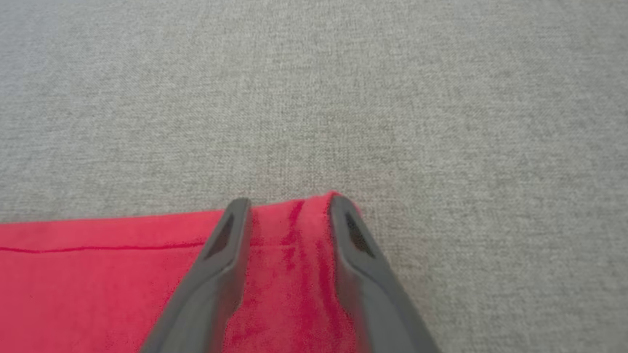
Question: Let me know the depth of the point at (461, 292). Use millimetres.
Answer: 99

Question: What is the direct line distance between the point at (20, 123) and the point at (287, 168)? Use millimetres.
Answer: 122

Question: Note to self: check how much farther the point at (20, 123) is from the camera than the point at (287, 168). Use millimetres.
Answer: 24

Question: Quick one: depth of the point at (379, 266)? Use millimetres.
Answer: 82

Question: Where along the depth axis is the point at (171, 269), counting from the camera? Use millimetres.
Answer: 111

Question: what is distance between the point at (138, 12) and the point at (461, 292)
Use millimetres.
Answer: 200

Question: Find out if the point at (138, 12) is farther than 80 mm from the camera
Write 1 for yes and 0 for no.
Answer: 1

